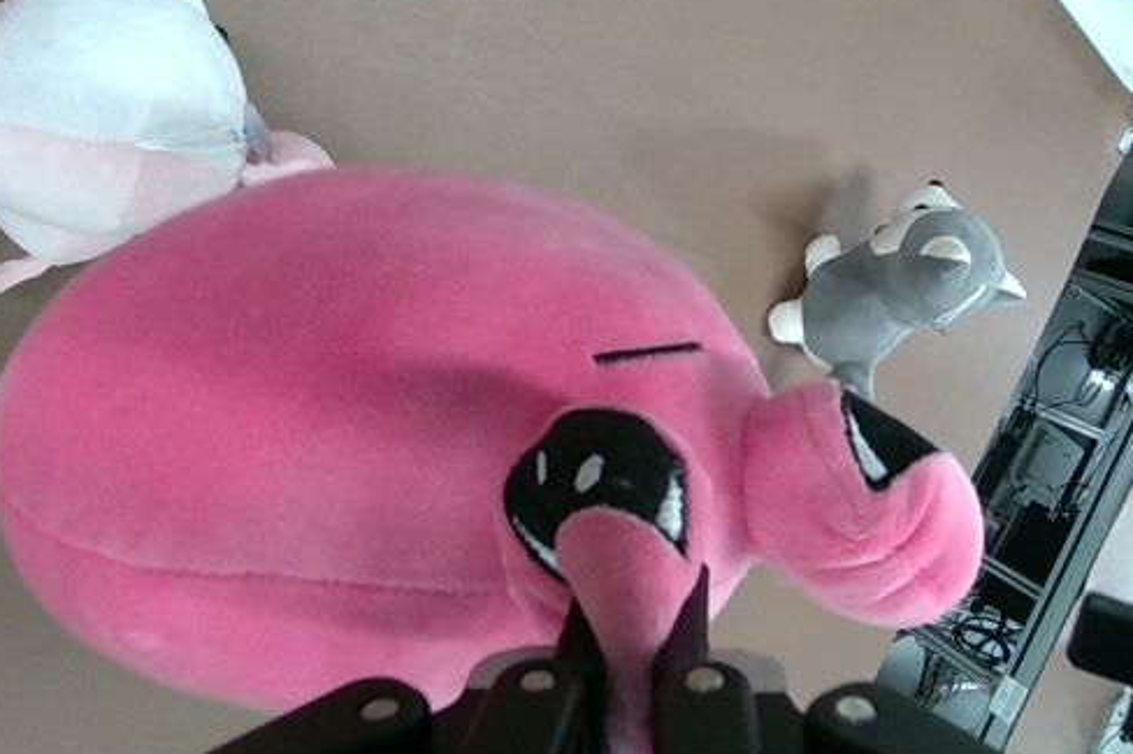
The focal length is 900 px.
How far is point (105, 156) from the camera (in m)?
0.31
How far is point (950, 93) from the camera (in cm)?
89.4
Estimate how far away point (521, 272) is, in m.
0.19
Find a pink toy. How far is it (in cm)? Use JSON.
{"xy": [391, 416], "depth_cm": 17.6}
